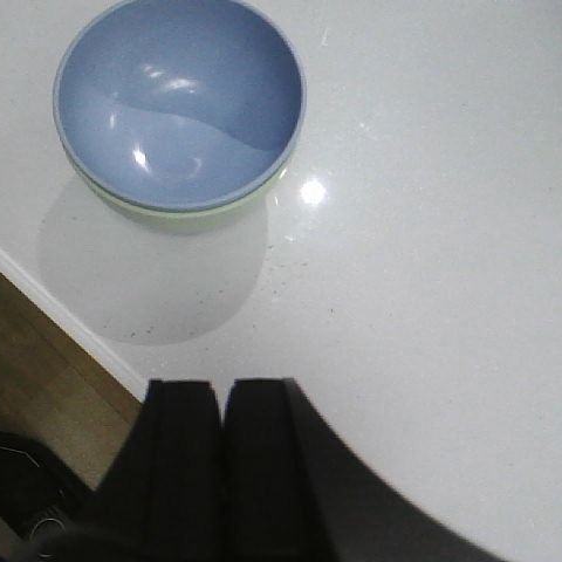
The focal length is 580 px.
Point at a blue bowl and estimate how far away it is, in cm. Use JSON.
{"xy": [180, 93], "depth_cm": 36.7}
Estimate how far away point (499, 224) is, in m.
0.362
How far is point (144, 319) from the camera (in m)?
0.334
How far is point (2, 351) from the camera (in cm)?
114.3
